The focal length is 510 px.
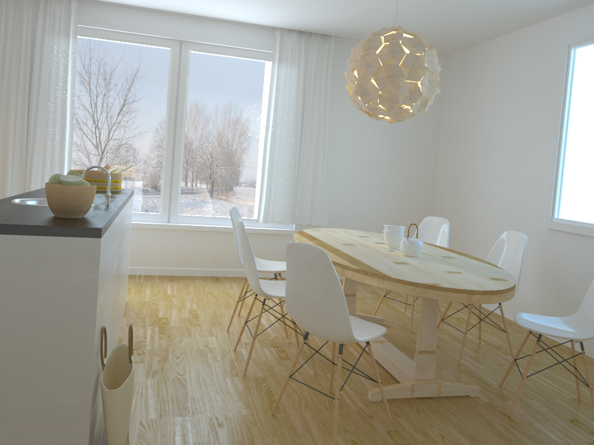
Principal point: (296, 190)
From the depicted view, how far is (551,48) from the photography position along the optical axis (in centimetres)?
444

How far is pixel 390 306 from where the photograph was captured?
483 cm

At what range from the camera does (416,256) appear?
10.8 feet

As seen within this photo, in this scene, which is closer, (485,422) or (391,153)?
(485,422)

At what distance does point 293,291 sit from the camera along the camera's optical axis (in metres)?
2.46

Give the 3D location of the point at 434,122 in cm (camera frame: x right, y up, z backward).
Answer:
(163, 80, -608)

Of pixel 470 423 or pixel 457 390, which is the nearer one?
pixel 470 423

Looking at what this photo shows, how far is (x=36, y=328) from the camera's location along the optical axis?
1928mm

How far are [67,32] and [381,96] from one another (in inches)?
134

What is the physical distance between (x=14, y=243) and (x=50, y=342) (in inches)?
15.7

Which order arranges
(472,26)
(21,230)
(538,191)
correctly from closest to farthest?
(21,230), (538,191), (472,26)

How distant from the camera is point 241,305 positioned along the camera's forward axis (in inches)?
163

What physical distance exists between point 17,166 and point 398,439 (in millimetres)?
4247

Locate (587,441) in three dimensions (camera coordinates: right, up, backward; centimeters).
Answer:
(144, -125, -254)

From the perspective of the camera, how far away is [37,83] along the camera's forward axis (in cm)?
490

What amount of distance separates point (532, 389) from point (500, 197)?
2.23 metres

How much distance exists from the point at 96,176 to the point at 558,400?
3.39 m

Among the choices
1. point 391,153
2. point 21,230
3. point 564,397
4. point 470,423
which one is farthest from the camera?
point 391,153

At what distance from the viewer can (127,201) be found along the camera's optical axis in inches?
136

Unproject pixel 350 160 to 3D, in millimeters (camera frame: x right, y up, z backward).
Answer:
(611, 334, -5842)

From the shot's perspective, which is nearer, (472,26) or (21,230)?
(21,230)

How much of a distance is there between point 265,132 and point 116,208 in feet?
9.85

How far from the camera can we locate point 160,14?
5220mm
